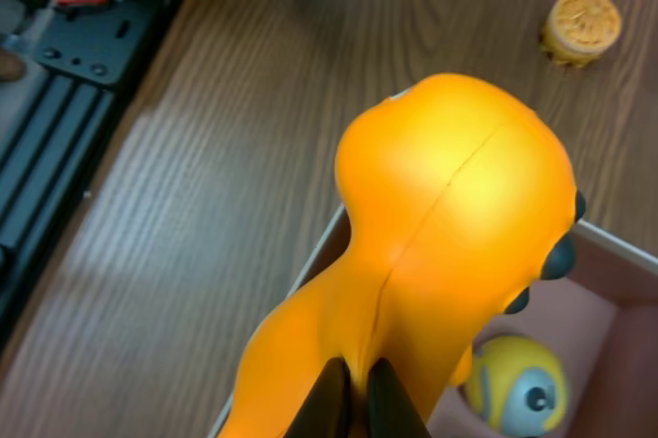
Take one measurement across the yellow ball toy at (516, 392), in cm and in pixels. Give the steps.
Real span ≈ 5.5 cm
Opposite edges: (502, 434), (534, 341)
Apparent span = sqrt((534 - 502)^2 + (434 - 341)^2) = 98 px
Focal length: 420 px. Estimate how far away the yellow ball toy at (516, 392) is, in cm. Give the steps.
Depth = focal length * real span / apparent span = 420 * 5.5 / 98 = 23.6 cm
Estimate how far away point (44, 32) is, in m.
0.311
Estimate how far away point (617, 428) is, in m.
0.231
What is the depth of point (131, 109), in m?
0.327
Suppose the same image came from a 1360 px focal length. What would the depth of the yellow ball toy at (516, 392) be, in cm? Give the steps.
Depth = focal length * real span / apparent span = 1360 * 5.5 / 98 = 76.3 cm
